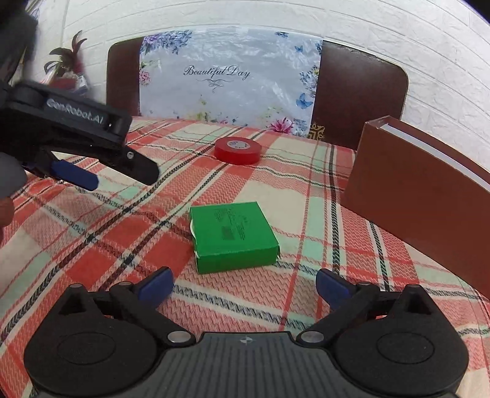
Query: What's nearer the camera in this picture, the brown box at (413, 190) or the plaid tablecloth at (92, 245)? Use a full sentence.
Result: Of the brown box at (413, 190) and the plaid tablecloth at (92, 245), the camera is closer to the plaid tablecloth.
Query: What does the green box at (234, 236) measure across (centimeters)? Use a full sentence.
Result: In reality, the green box at (234, 236) is 6.0 cm wide.
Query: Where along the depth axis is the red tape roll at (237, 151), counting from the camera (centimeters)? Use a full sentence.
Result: The distance between the lens and the red tape roll at (237, 151) is 31.8 cm.
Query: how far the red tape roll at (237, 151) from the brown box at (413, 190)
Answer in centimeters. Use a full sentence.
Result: A straight line from the red tape roll at (237, 151) to the brown box at (413, 190) would be 23.6 cm long.
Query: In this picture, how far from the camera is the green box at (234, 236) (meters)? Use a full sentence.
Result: In camera coordinates, the green box at (234, 236) has a depth of 0.164 m.
